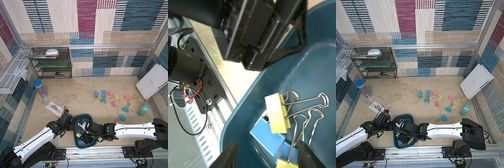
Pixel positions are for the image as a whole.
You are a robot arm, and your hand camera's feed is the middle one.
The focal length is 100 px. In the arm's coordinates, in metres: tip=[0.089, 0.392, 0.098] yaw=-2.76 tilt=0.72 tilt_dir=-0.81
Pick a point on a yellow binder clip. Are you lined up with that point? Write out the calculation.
Yellow binder clip: pixel (277, 116)
Going straight down, the gripper lands at: (281, 133)
Error right in the image ≈ -0.002 m
Error up in the image ≈ 0.025 m
Image right, in the arm's axes = (cos(yaw), sin(yaw)) = (cos(-2.76), sin(-2.76)) = (-0.928, -0.372)
Image up, in the arm's axes = (-sin(yaw), cos(yaw)) = (0.372, -0.928)
Move = error right × image right + error up × image up = -0.002 × (-0.928, -0.372) + 0.025 × (0.372, -0.928) = (0.011, -0.022) m
Target = tip + move = (0.089, 0.392) + (0.011, -0.022) = (0.100, 0.370) m
Length of the move = √(0.011² + (-0.022)²) = 0.025 m
Lined up (within 0.02 m)? 0.025 ≥ 0.02, so no
